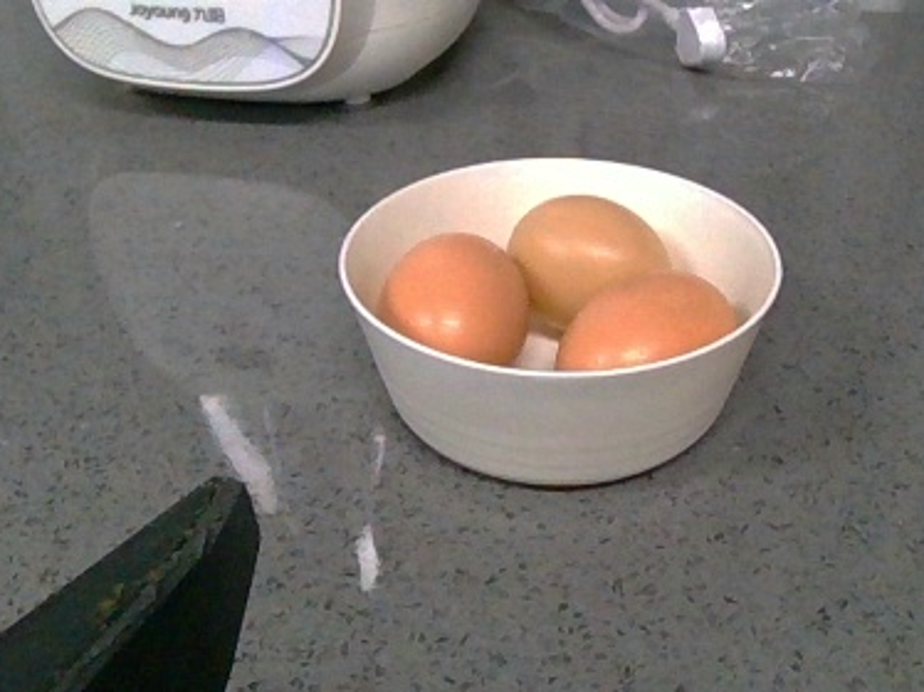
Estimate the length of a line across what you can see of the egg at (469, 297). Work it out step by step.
True size ≈ 4.0 cm
Edge pixels: (391, 271), (527, 316)
Size in the image = √((527 - 391)² + (316 - 271)²) = 143 px
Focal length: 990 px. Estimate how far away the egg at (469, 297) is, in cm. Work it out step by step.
Distance = focal length × true size / size in the image = 990 × 4.0 / 143 = 27.7 cm
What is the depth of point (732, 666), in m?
0.212
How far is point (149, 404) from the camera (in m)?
0.287
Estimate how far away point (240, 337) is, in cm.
31.9
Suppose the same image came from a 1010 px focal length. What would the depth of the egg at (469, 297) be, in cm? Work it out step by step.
Distance = focal length × true size / size in the image = 1010 × 4.0 / 143 = 28.3 cm
